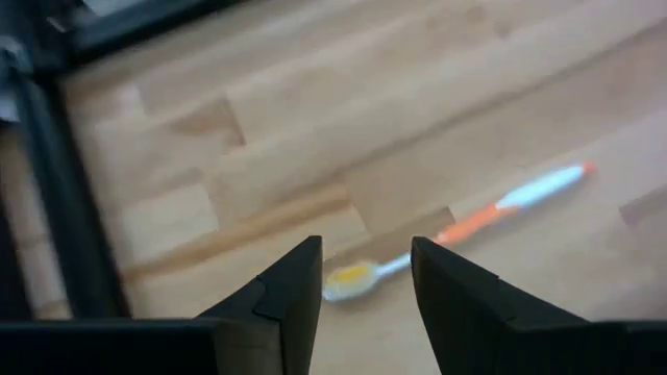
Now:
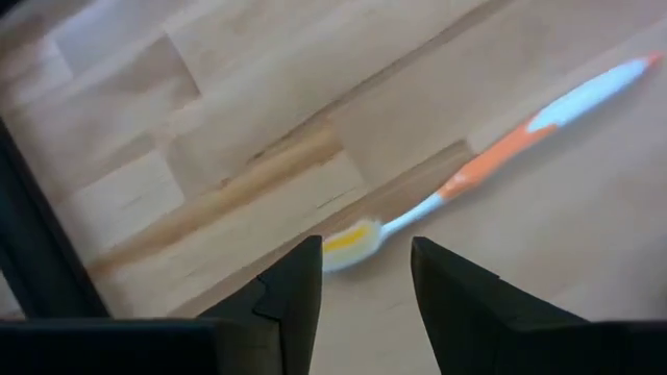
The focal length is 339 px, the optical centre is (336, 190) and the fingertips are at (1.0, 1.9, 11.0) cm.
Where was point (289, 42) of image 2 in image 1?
[322, 115]
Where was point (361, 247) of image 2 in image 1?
[359, 283]
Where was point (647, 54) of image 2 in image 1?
[585, 163]
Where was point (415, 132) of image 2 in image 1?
[411, 197]
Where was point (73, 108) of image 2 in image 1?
[139, 141]
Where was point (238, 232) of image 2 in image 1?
[257, 259]
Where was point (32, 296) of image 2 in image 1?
[77, 294]
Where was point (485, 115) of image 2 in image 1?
[465, 190]
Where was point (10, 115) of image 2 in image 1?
[87, 139]
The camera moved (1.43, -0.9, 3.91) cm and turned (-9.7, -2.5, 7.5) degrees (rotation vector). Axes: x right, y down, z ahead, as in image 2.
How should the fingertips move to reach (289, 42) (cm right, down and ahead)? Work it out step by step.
Same point in image 1: (322, 115)
Lens distortion: small
Corrected for the turn = (322, 115) rotated by (9.7, 2.5, -7.5) degrees = (322, 54)
Shift in x = 322 − 289 = 33 px
Pixels from centre = 322 − 336 = -14 px
Depth = (focal length × move right − pixels from centre × move ahead) ÷ shift = (339 × 1.43 − (-14) × 3.91) ÷ 33 = (484.77 − (-54.74)) ÷ 33 = 539.51 ÷ 33 = 16.3 cm
Right of the camera = (x − centre x) × depth ÷ focal length = (289 − 336) × 16.3 ÷ 339 = -2.3 cm
Down from the camera = (y − centre y) × depth ÷ focal length = (42 − 190) × 16.3 ÷ 339 = -7.1 cm
From the fingertips = (right, down, depth) − fingertips = (-2.3, -7.1, 16.3) − (1.0, 1.9, 11.0) = (-3.3, -9.0, 5.3) cm
Would closing now pinch that exact spot? no
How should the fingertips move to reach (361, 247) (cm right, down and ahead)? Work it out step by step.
Same point in image 1: (359, 283)
Lens distortion: small
Corrected for the turn = (359, 283) rotated by (9.7, 2.5, -7.5) degrees = (381, 219)
Shift in y = 219 − 247 = -28 px
Pixels from centre = 219 − 190 = 29 px
Depth = (focal length × move down − pixels from centre × move ahead) ÷ shift = (339 × (-0.9) − 29 × 3.91) ÷ (-28) = (-305.1 − 113.39) ÷ (-28) = -418.49 ÷ (-28) = 14.9 cm
Right of the camera = (x − centre x) × depth ÷ focal length = (361 − 336) × 14.9 ÷ 339 = 1.1 cm
Down from the camera = (y − centre y) × depth ÷ focal length = (247 − 190) × 14.9 ÷ 339 = 2.5 cm
From the fingertips = (right, down, depth) − fingertips = (1.1, 2.5, 14.9) − (1.0, 1.9, 11.0) = (0.1, 0.6, 3.9) cm
Would closing now pinch that exact spot? no
